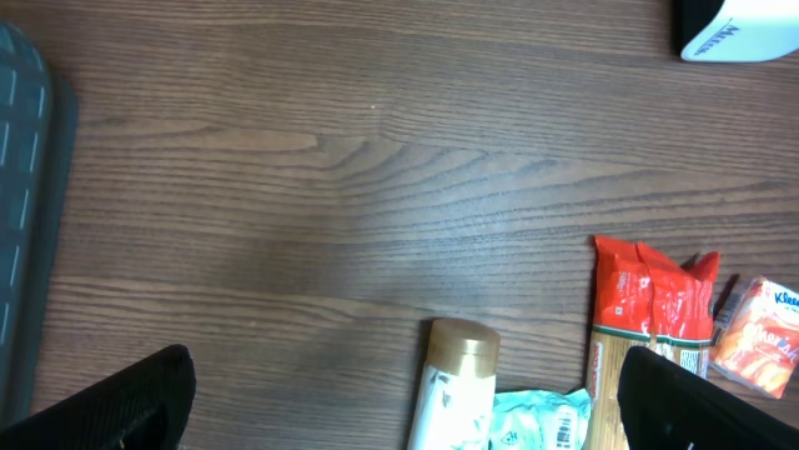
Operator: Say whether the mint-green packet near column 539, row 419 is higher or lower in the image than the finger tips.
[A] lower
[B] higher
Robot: A
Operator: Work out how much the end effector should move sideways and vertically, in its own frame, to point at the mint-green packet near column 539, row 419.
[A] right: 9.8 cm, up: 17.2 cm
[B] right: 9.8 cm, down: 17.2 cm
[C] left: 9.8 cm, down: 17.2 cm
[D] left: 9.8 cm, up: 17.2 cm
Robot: B
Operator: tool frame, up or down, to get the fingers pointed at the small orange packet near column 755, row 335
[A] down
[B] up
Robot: A
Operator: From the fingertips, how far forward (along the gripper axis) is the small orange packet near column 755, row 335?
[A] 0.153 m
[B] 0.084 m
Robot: A
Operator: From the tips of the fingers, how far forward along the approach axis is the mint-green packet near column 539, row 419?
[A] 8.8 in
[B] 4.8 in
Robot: B
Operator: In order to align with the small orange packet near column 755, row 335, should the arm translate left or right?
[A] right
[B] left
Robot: A
